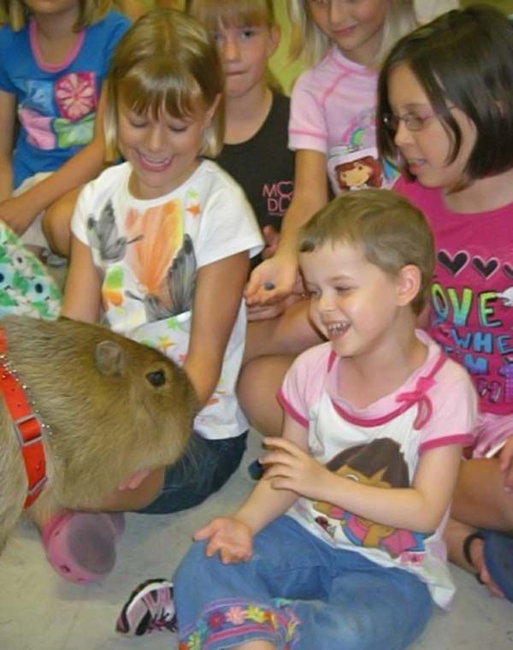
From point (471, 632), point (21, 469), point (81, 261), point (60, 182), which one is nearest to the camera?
point (21, 469)

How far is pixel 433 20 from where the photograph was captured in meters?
1.77

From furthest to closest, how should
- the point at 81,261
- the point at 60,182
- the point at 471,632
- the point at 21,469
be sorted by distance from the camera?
1. the point at 60,182
2. the point at 81,261
3. the point at 471,632
4. the point at 21,469

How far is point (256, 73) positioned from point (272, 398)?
2.66 feet

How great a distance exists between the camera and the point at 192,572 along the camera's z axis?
5.19 feet

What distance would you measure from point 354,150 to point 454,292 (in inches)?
23.6

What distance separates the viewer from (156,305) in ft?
6.22

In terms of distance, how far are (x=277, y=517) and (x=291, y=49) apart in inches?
49.5

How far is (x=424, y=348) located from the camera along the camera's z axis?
1578 millimetres

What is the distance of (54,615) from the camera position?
5.67 ft

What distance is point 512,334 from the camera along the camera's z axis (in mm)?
1727

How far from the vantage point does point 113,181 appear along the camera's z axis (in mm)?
1966

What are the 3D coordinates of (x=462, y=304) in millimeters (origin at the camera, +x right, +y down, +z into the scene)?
(393, -40, 1747)

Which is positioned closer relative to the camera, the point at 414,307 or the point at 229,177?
the point at 414,307

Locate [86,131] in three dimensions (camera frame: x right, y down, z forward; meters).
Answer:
(-0.50, -0.57, 2.72)

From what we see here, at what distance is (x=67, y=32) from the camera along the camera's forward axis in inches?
105

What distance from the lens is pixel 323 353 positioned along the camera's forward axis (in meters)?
1.64

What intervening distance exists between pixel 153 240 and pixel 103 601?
717mm

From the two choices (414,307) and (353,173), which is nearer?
(414,307)

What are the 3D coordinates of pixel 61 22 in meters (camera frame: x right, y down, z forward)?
(-0.56, -0.88, 2.67)

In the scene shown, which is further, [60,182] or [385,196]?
[60,182]

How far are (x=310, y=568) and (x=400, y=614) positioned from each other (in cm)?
17

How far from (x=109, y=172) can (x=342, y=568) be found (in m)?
0.97
